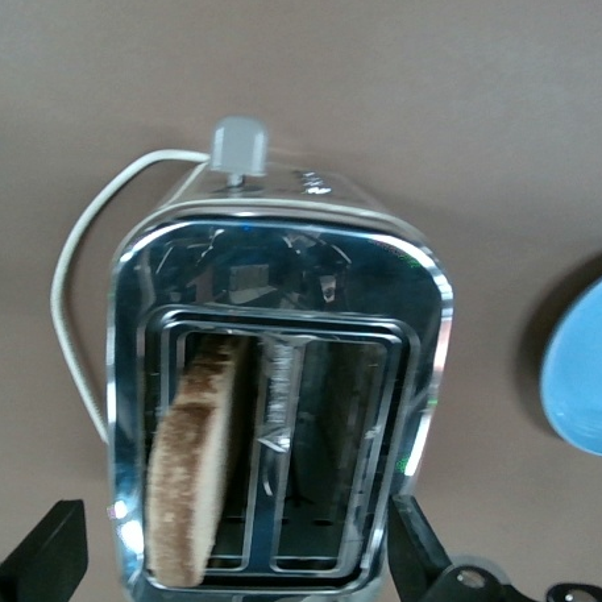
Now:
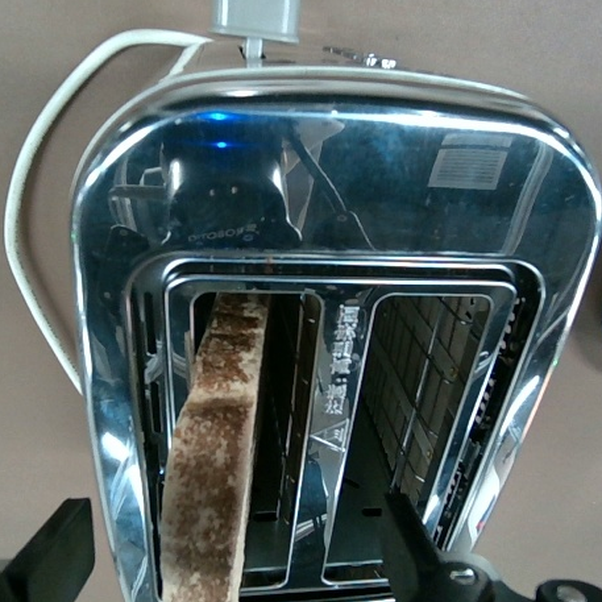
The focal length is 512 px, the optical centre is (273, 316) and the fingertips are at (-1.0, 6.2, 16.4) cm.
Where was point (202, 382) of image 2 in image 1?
[184, 391]
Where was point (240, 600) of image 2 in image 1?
[207, 574]
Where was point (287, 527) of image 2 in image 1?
[247, 519]
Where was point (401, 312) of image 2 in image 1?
[339, 359]
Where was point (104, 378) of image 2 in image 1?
[121, 389]
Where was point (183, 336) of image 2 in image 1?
[176, 361]
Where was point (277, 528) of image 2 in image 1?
[242, 528]
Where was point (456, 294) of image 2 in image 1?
[358, 341]
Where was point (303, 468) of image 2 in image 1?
[256, 467]
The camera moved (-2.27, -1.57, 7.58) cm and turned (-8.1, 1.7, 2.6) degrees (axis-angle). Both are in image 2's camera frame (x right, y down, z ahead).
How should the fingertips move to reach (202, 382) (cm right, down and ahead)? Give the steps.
Same point in image 1: (184, 391)
Lens distortion: small
Corrected for the turn = (184, 391) rotated by (8.1, -1.7, -2.6) degrees = (171, 323)
Disparity in y = 323 - 382 = -59 px
Pixels from centre = 323 - 316 = 7 px
Depth = (focal length * move down - pixels from centre * move ahead) / disparity = (512 * (-1.57) - 7 * 7.58) / (-59) = (-803.84 - 53.06) / (-59) = -856.9 / (-59) = 14.5 cm
Right of the camera = (x - centre x) * depth / focal length = (202 - 273) * 14.5 / 512 = -2.0 cm
Down from the camera = (y - centre y) * depth / focal length = (382 - 316) * 14.5 / 512 = 1.9 cm
From the fingertips = (right, down, depth) - fingertips = (-2.0, 1.9, 14.5) - (-1.0, 6.2, 16.4) = (-1.0, -4.3, -1.9) cm
Would the fingertips close on that exact spot? no
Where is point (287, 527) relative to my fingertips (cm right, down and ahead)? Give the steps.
Same point in image 1: (247, 519)
Lens distortion: small
Corrected for the turn = (247, 519) rotated by (8.1, -1.7, -2.6) degrees = (240, 441)
Disparity in y = 441 - 527 = -86 px
Pixels from centre = 441 - 316 = 125 px
Depth = (focal length * move down - pixels from centre * move ahead) / disparity = (512 * (-1.57) - 125 * 7.58) / (-86) = (-803.84 - 947.5) / (-86) = -1751.34 / (-86) = 20.4 cm
Right of the camera = (x - centre x) * depth / focal length = (287 - 273) * 20.4 / 512 = 0.6 cm
Down from the camera = (y - centre y) * depth / focal length = (527 - 316) * 20.4 / 512 = 8.4 cm
From the fingertips = (right, down, depth) - fingertips = (0.6, 8.4, 20.4) - (-1.0, 6.2, 16.4) = (1.6, 2.2, 4.0) cm
Would the fingertips close on that exact spot? no
